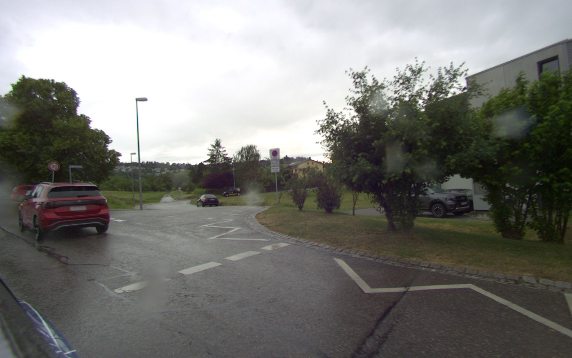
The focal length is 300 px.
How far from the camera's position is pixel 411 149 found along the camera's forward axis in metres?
6.40

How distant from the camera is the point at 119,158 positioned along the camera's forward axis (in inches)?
1034

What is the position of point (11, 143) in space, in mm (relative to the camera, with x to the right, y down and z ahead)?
(-19026, -2334, 20949)

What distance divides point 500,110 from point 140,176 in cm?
2119

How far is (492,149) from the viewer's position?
5507mm

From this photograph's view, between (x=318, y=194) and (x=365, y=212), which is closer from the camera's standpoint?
(x=318, y=194)

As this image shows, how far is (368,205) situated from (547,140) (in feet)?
81.7

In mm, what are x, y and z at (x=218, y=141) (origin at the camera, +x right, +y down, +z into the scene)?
(-16289, -9171, 76370)

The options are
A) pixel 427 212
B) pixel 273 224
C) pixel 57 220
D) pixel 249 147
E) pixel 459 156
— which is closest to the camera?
pixel 459 156

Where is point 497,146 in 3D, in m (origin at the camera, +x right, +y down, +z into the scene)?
(4.91, -0.69, 6.76)

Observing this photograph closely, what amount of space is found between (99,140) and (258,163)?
4871 cm

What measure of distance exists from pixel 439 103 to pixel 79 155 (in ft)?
85.0

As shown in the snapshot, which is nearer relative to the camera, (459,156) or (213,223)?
(459,156)

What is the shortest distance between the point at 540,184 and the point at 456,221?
8.35 meters

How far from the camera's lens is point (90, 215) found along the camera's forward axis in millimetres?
7684

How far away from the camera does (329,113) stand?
653 centimetres

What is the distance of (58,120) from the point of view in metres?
23.8

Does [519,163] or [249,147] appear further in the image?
[249,147]

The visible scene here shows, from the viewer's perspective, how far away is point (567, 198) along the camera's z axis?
22.0 feet

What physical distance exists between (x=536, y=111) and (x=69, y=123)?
3117 cm

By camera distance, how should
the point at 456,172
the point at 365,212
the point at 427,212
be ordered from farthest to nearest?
the point at 365,212
the point at 427,212
the point at 456,172

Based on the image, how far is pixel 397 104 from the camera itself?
672cm

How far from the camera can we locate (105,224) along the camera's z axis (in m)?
7.81
